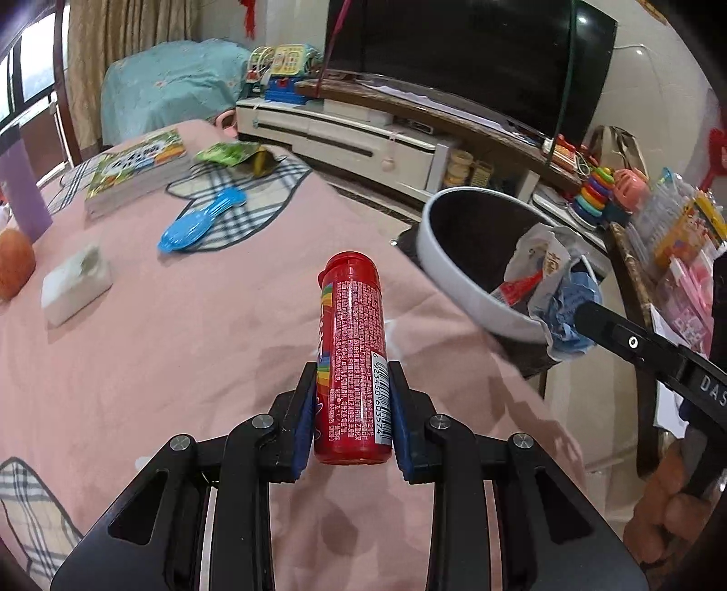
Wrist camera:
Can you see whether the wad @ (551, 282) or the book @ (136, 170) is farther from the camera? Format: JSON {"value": "book"}
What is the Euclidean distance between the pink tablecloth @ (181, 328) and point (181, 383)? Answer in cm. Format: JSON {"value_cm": 4.3}
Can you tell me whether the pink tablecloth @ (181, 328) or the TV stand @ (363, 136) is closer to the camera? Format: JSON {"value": "pink tablecloth"}
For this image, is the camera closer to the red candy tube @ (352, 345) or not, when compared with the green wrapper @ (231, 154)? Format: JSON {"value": true}
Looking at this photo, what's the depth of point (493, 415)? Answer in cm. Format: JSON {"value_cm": 15.6}
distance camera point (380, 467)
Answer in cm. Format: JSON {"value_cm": 13.3}
